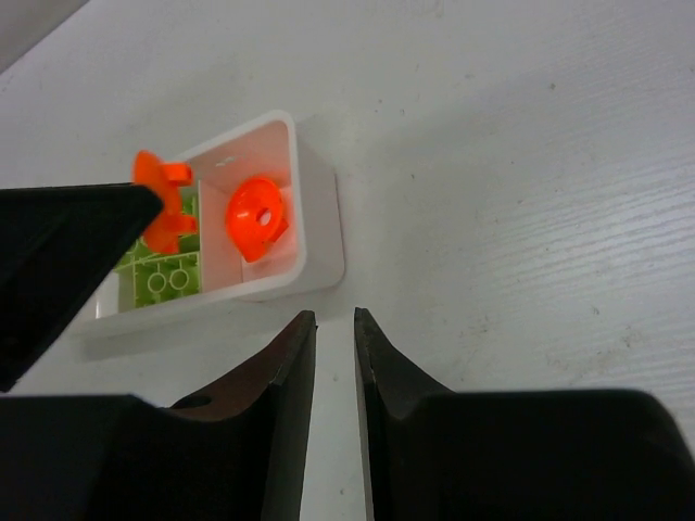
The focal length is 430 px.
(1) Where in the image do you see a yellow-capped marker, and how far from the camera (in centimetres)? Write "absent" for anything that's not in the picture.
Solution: absent
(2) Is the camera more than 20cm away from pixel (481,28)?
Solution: yes
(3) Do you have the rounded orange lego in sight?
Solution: yes
